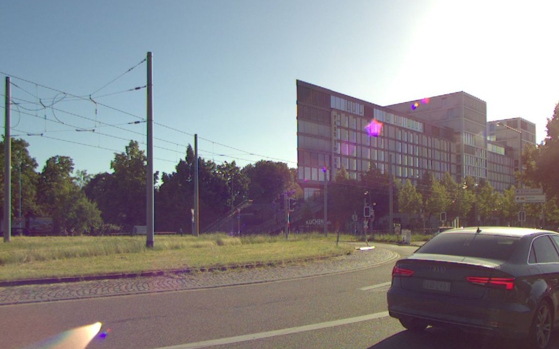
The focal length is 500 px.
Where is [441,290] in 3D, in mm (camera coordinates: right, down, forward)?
(1702, 1185, 5236)

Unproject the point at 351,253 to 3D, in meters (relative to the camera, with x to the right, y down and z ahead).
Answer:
(2.59, 2.78, 17.99)

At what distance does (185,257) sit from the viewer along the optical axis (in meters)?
13.8

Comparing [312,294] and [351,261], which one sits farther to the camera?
[351,261]

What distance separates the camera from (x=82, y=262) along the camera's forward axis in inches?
482

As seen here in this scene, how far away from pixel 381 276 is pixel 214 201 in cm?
6364

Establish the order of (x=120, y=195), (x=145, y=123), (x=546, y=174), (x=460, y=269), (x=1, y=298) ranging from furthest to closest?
(x=120, y=195) > (x=546, y=174) > (x=145, y=123) > (x=1, y=298) > (x=460, y=269)

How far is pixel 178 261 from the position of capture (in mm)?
12762

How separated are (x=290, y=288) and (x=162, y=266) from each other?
3924 millimetres

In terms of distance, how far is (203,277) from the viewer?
11.0 meters

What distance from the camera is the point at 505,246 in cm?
560

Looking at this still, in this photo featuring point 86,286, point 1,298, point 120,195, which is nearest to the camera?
point 1,298

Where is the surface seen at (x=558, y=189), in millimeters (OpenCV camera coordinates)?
(28849, 1581, 52761)

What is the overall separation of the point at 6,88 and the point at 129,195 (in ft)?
133

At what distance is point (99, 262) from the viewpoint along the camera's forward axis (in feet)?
40.1

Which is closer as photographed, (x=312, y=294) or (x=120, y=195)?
(x=312, y=294)

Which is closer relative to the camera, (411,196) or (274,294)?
(274,294)

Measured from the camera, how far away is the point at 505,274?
5.39m

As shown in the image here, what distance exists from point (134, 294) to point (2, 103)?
2109cm

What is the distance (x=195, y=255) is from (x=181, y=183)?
5486 centimetres

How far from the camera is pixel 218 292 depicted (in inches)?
355

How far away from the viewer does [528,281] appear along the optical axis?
5.56 m

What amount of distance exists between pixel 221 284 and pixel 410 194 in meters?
68.0
